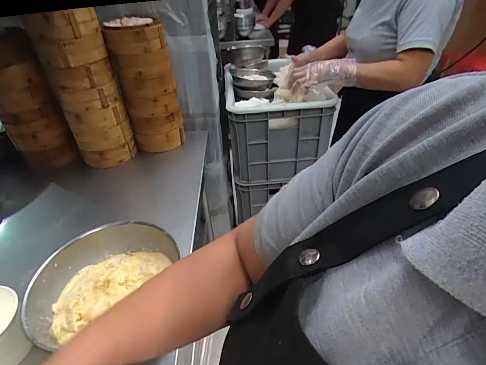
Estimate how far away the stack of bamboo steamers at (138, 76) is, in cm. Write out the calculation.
Opposite edges: (129, 15), (163, 151)
Physical size ≈ 37.5 cm
Size in pixels = √((163 − 129)² + (151 − 15)²) = 140 px
Focal length ≈ 300 px
Distance from the camera = focal length × physical size ÷ size in pixels = 300 × 37.5 ÷ 140 = 80.4 cm
